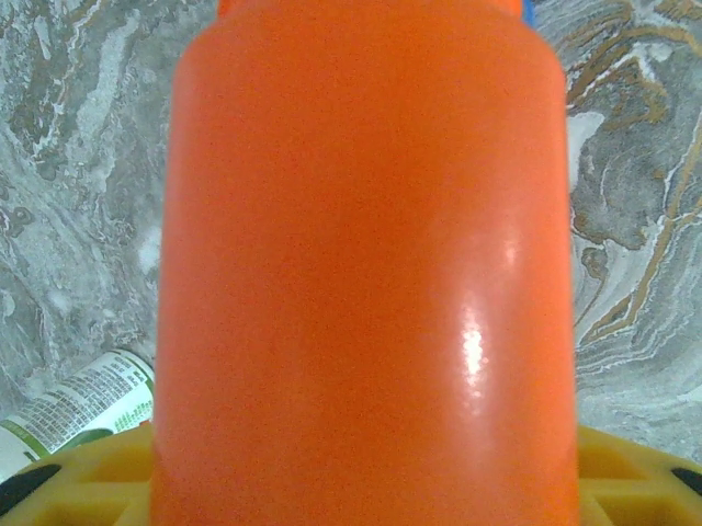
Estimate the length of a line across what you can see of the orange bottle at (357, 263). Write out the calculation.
Physical size ~ 5.2 cm
Opposite edges: (161, 263), (568, 263)
Size in pixels = 568 - 161 = 407 px
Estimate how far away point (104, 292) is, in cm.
24.1
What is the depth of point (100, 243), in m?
0.222
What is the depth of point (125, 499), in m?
0.055
